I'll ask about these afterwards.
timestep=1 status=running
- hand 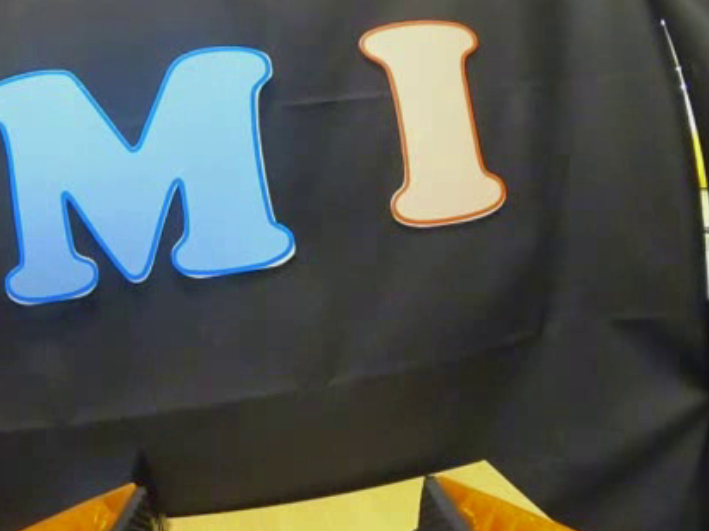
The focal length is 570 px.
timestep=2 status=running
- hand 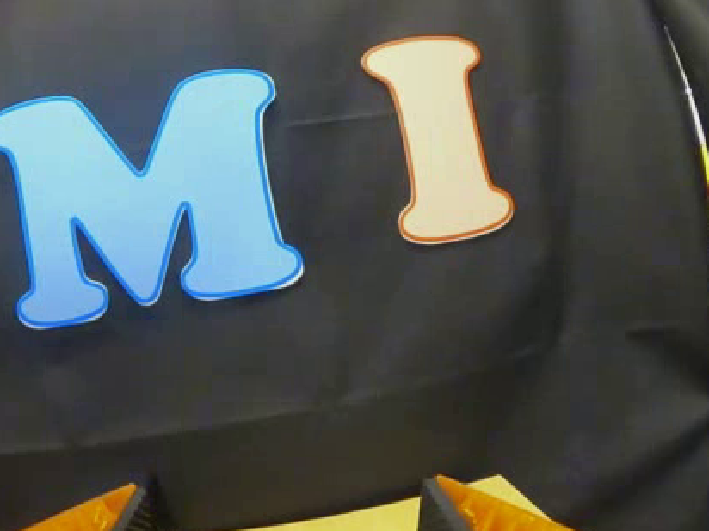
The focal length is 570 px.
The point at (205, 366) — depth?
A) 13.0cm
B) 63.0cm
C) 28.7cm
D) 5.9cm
B)

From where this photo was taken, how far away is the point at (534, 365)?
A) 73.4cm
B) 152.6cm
A)

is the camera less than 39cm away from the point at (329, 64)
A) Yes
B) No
B)

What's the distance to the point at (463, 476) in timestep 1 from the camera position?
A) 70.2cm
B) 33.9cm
A)

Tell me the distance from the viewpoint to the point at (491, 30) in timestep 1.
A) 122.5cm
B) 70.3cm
B)

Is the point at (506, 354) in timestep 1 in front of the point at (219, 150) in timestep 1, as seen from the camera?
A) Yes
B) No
B)

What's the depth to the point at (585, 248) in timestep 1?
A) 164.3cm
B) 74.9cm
B)

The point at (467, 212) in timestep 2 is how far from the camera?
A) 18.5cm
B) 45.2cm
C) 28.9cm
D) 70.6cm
D)

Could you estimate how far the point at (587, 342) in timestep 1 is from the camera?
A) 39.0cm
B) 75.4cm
B)

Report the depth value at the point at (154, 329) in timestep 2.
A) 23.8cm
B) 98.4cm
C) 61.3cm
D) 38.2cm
C)

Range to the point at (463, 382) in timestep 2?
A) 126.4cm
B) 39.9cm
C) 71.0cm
C)

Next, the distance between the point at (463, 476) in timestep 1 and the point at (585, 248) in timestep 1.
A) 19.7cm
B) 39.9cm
B)

